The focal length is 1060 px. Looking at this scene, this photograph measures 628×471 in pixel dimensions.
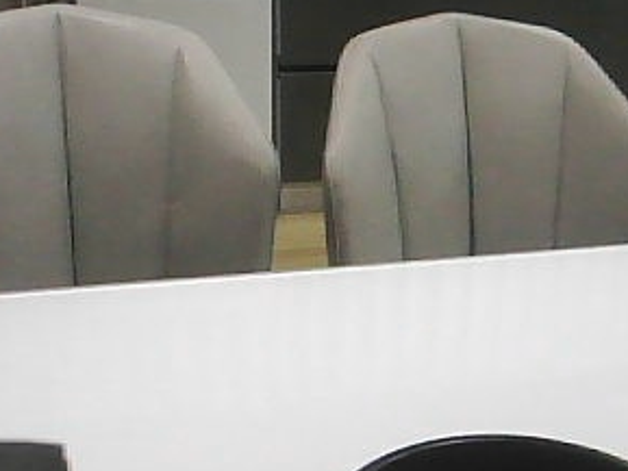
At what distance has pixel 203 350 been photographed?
80.8cm

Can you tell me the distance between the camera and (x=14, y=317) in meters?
0.861

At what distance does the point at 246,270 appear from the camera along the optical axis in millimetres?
1345

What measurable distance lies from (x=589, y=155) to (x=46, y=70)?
0.716m

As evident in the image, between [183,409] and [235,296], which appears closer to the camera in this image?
[183,409]

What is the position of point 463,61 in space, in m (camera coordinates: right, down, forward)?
(0.208, -0.241, 1.476)

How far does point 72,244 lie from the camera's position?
1.399 m

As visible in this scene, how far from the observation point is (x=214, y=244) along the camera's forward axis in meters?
1.357

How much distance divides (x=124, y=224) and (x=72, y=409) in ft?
2.258

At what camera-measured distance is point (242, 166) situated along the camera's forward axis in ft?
4.354

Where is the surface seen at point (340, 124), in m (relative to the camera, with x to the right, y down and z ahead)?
(0.033, -0.140, 1.356)

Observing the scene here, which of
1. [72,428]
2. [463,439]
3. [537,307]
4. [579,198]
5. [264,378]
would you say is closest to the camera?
[463,439]

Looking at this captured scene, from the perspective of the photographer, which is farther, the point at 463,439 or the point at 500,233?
the point at 500,233

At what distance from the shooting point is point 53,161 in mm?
1376

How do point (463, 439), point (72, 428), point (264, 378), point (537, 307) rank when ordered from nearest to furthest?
point (463, 439), point (72, 428), point (264, 378), point (537, 307)

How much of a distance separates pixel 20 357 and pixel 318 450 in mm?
253

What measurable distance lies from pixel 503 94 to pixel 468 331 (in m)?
0.691

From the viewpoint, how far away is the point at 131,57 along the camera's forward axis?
1.380m

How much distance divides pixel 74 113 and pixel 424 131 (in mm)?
453

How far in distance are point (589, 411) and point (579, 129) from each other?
792mm

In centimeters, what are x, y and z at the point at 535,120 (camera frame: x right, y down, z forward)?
(30.6, -15.9, 146.1)

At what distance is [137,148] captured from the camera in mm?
1376
